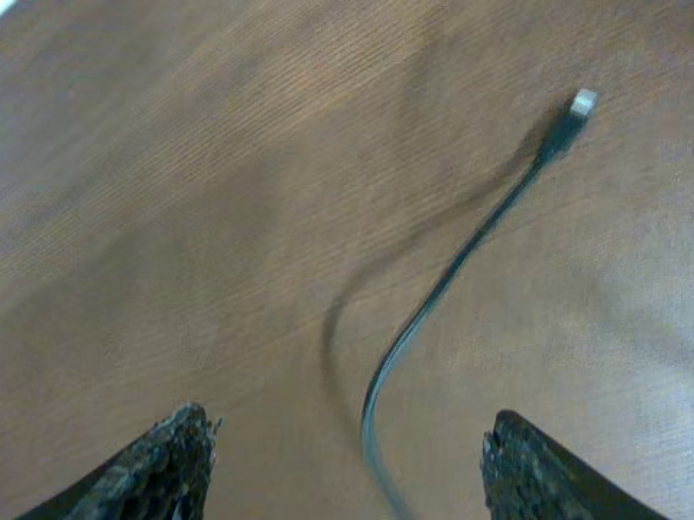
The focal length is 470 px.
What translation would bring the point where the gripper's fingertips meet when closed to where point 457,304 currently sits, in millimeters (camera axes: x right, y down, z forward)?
(50, -14, 119)

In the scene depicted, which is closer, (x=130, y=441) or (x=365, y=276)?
(x=365, y=276)

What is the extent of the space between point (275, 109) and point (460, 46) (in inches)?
3.56

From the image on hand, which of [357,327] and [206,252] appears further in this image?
[206,252]

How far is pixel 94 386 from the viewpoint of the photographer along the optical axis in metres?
0.283

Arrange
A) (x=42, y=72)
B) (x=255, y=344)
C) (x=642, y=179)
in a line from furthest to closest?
(x=42, y=72), (x=255, y=344), (x=642, y=179)

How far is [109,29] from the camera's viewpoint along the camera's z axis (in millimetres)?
252

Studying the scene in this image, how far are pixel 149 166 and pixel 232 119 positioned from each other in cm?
5.6

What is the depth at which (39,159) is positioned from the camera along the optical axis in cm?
27.6

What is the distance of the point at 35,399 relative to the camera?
0.981ft

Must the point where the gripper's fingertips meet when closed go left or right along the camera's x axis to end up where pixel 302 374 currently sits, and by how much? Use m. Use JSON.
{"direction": "left", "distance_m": 0.024}

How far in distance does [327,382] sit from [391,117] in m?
0.132

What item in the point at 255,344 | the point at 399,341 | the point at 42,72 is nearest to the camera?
the point at 399,341

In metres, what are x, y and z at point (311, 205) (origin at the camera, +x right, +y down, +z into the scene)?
(-0.017, -0.026, 0.229)

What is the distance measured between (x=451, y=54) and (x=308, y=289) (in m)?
0.127

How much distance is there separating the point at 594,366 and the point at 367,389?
4.06 inches

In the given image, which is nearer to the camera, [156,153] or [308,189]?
[308,189]

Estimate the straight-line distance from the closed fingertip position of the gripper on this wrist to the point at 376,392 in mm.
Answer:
139

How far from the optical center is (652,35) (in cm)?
18.0

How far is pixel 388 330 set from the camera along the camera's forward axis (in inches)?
8.87

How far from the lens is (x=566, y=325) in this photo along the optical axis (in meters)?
0.201

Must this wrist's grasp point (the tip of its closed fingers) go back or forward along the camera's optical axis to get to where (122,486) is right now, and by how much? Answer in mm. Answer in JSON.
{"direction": "back", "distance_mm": 33}

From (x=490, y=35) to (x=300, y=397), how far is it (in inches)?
7.60

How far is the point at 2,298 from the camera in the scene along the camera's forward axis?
298 mm

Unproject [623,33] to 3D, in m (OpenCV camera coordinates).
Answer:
(0.110, -0.090, 0.183)

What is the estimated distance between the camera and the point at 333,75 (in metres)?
0.219

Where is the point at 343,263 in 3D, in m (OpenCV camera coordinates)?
(-0.002, 0.002, 0.228)
